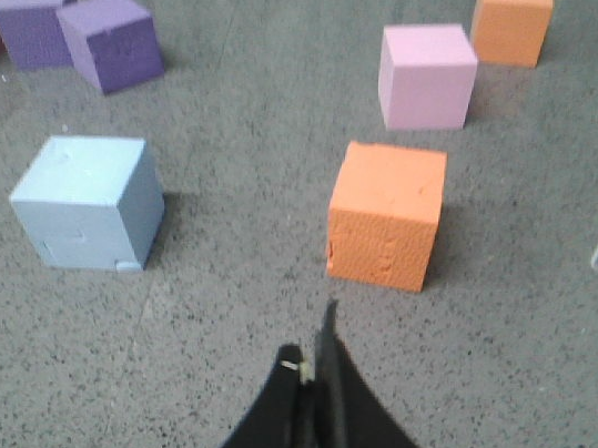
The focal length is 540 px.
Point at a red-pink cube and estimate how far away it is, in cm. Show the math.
Position in the image: (428, 60)
Endpoints: (428, 24), (428, 128)
Span in the image = 128 - 24 = 104 px
Physical span ≈ 8.2 cm
Depth = focal length × physical span / span in the image = 540 × 8.2 / 104 = 42.6 cm
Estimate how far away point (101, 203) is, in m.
0.30
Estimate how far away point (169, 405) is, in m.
0.28
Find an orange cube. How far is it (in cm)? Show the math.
Position in the image: (386, 201)
Endpoints: (371, 282), (396, 147)
Span in the image = √((396 - 371)² + (282 - 147)²) = 137 px
Physical span ≈ 8.3 cm
Depth = focal length × physical span / span in the image = 540 × 8.3 / 137 = 32.7 cm
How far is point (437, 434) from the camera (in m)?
0.27
